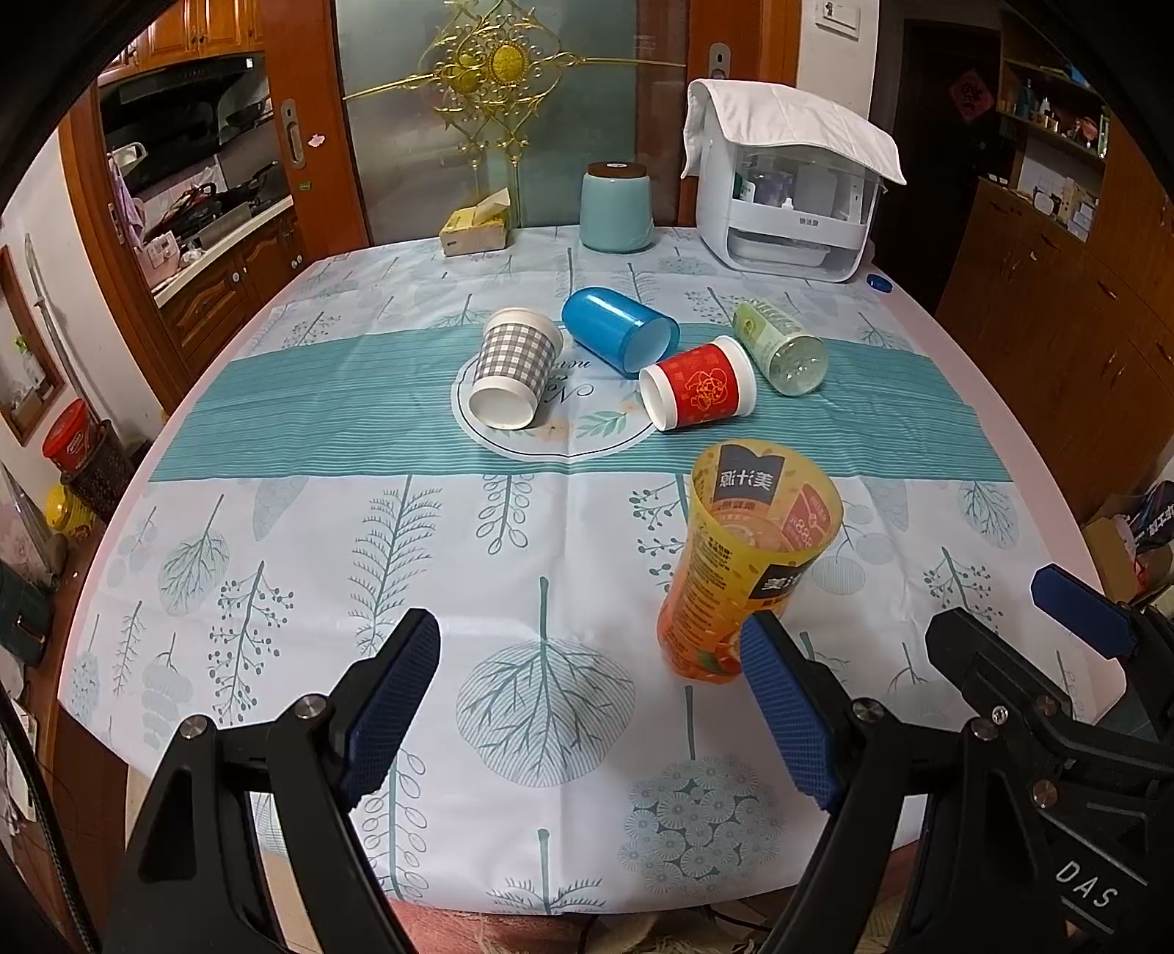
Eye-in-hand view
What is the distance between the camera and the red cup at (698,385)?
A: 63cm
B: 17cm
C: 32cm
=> C
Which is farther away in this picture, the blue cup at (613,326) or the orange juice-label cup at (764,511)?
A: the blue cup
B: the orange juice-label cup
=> A
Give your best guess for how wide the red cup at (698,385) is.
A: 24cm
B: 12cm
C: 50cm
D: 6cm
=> D
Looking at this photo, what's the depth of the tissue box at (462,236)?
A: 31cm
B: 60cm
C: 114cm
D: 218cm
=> B
